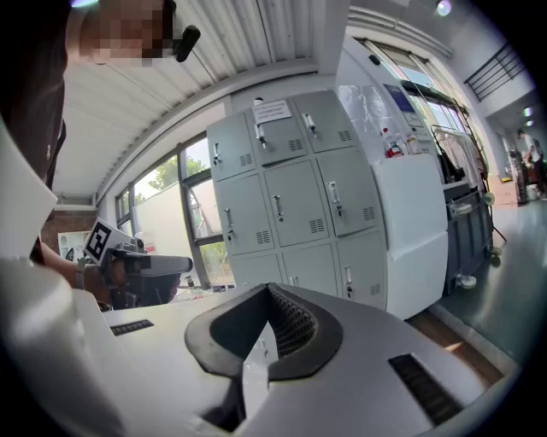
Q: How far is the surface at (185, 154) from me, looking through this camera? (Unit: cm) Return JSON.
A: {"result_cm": 177.0}
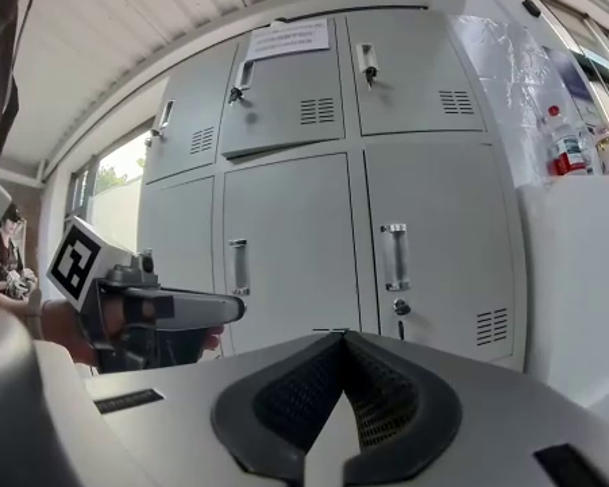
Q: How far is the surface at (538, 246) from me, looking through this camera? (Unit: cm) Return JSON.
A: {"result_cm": 22.0}
